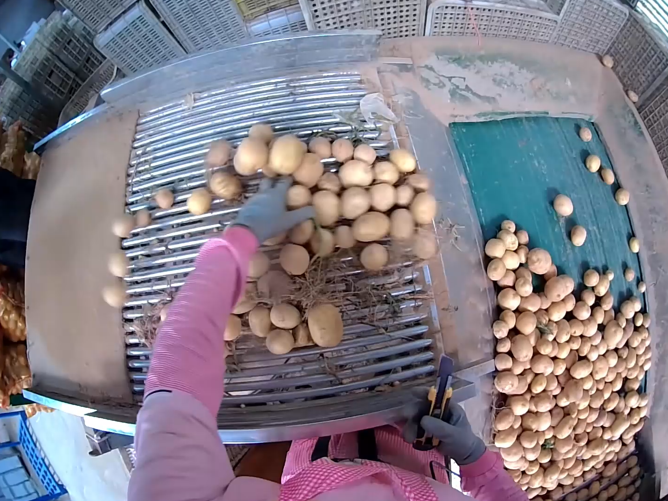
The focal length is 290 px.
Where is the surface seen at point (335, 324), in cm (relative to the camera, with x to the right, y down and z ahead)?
(0.1, 12.0, 46.2)

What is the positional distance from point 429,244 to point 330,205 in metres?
0.193

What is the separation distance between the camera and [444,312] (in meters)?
0.538

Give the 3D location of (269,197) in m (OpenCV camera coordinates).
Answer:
(-0.106, -0.087, 0.463)

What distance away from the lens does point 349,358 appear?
0.504 meters

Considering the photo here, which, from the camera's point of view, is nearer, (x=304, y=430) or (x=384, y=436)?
(x=304, y=430)

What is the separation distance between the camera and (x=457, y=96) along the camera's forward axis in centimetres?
69.7

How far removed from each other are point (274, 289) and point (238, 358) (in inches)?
6.03

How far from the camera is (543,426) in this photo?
20.35 inches

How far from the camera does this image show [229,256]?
1.221 feet

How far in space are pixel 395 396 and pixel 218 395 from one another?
33.0 cm

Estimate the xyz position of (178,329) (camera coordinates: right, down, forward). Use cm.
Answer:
(-17.1, 8.6, 27.5)

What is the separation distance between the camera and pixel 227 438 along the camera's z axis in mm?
352

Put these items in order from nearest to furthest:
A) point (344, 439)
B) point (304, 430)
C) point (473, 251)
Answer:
point (304, 430), point (344, 439), point (473, 251)

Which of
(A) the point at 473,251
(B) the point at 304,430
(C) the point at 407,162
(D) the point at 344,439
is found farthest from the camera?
(A) the point at 473,251

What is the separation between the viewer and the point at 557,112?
673 millimetres

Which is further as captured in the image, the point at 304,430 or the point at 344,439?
the point at 344,439

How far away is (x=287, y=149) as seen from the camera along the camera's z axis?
0.476 m

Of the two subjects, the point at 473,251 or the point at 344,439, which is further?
the point at 473,251

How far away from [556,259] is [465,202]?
0.330 metres

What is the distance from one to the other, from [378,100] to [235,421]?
729 millimetres

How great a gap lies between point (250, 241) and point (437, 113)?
0.651 meters

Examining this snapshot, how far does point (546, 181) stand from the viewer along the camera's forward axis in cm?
67.9
